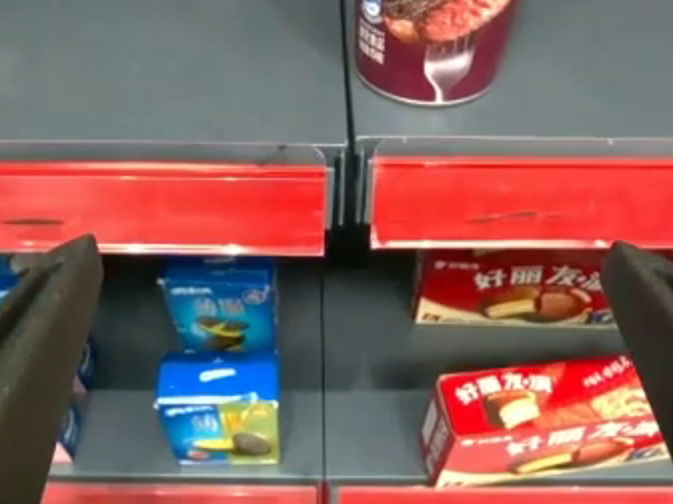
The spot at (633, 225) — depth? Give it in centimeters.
about 29.1 cm
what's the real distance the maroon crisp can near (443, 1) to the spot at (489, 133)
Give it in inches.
about 2.3 in
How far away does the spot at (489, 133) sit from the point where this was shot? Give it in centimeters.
about 28.6 cm
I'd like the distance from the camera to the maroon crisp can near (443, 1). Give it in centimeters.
about 26.0 cm
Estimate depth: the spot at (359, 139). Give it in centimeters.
about 28.2 cm
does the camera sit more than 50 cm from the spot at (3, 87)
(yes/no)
no
